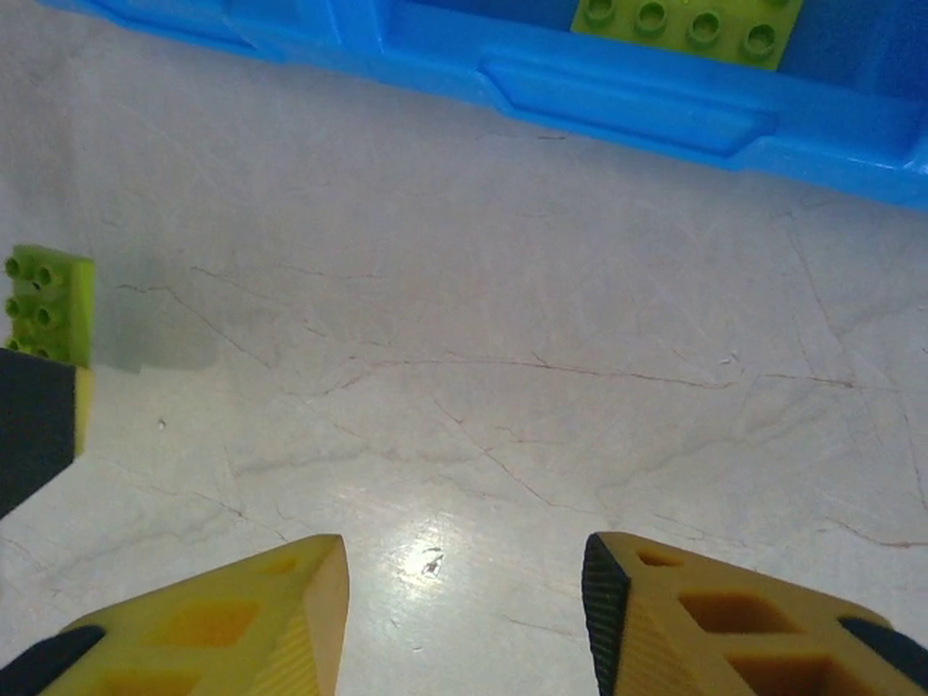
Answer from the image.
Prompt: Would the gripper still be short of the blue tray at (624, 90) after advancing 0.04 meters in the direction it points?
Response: yes

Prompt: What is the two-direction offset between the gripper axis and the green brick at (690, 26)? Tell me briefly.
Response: You'd move 0.07 meters right and 0.08 meters up.

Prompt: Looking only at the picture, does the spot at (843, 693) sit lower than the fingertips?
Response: Yes.

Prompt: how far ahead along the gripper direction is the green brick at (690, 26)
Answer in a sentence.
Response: The gripper's remaining advance to be level with the green brick at (690, 26) is 0.13 meters.

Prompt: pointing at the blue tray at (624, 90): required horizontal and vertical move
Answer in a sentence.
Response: Aiming the tool tip at the blue tray at (624, 90) without moving forward requires 0.04 meters right and 0.07 meters up.

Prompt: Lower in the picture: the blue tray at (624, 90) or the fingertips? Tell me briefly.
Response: The fingertips are lower in the picture.

